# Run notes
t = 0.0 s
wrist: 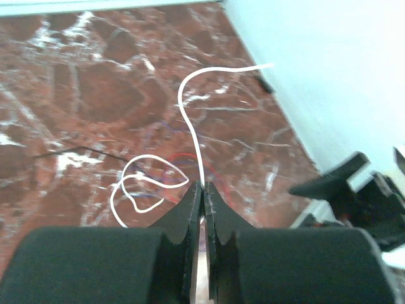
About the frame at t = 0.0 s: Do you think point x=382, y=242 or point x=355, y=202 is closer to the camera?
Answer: Point x=382, y=242
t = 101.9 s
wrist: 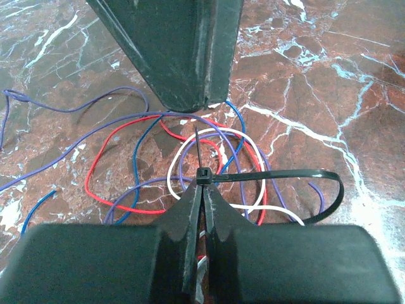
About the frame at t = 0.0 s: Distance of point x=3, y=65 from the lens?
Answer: ~0.428 metres
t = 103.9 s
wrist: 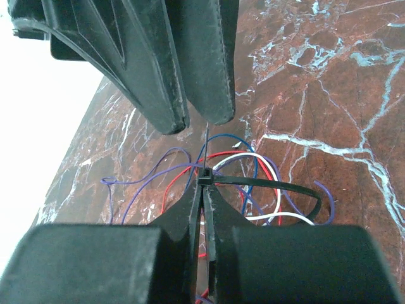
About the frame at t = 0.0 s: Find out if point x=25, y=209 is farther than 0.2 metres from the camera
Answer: Yes
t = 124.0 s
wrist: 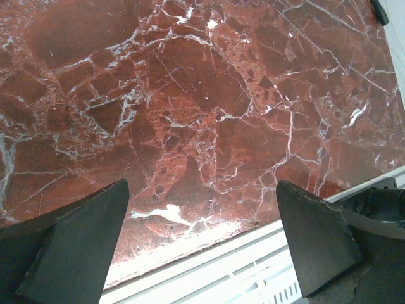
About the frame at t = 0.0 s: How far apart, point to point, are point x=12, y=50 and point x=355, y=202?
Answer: ~0.630 metres
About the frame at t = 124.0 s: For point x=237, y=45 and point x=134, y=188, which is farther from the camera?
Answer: Point x=237, y=45
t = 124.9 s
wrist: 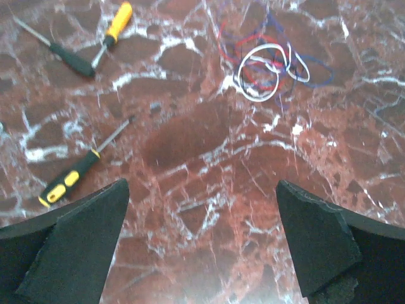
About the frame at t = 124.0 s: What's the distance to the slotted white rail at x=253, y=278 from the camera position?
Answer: ~0.359 metres
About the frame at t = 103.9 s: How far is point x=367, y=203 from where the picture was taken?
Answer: ~0.141 metres
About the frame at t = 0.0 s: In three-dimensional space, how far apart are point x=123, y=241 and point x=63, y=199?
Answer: ~0.451 metres
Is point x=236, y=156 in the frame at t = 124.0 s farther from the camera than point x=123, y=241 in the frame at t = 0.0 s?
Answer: Yes
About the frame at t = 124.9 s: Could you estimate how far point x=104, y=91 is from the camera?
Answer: ~0.363 metres
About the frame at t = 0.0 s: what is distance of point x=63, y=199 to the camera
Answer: ~0.417 metres
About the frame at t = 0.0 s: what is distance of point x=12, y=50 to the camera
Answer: ~0.442 metres
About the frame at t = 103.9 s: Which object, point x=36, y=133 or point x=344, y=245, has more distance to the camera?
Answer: Point x=36, y=133
